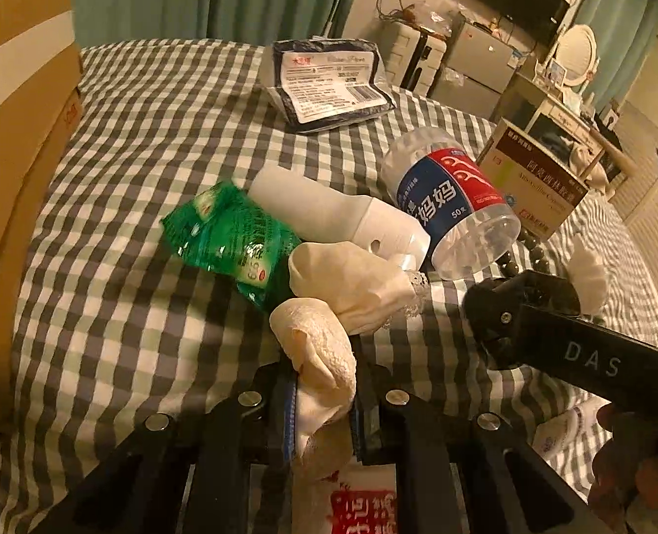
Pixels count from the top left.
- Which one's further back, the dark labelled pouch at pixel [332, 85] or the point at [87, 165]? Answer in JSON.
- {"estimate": "dark labelled pouch at pixel [332, 85]"}
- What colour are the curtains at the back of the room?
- The curtains are a greenish teal.
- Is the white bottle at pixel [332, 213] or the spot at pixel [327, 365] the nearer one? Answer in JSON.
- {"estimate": "spot at pixel [327, 365]"}
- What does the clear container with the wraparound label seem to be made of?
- It seems to be made of transparent plastic.
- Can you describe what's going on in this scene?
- A black gripper is holding a pale, crumpled fabric item above a surface covered with a checked cloth. Around it lie a shiny green packet, a white bottle-like object, a clear labelled container, a dark package and some boxes. Behind them is a room with curtains, a small cabinet and a dressing table with a mirror.
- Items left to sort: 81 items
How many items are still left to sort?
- There are 81 items left to sort.
